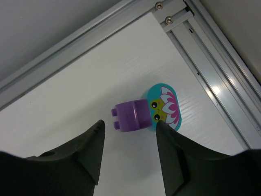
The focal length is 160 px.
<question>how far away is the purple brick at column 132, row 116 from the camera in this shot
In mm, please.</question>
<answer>Around 174 millimeters.</answer>
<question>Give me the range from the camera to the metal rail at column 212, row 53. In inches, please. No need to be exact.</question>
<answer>Around 9 inches.</answer>
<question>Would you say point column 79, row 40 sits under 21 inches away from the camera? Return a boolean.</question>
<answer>True</answer>
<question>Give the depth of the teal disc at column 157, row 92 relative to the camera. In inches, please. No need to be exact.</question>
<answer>Around 8 inches.</answer>
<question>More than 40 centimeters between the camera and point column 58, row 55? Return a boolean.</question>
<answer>False</answer>
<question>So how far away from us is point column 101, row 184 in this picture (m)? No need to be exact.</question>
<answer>Around 0.24 meters.</answer>
